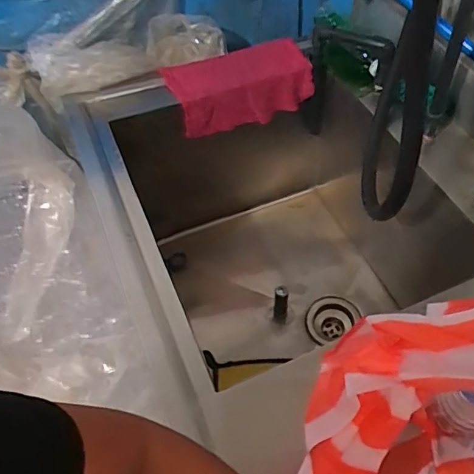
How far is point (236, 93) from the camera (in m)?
0.882
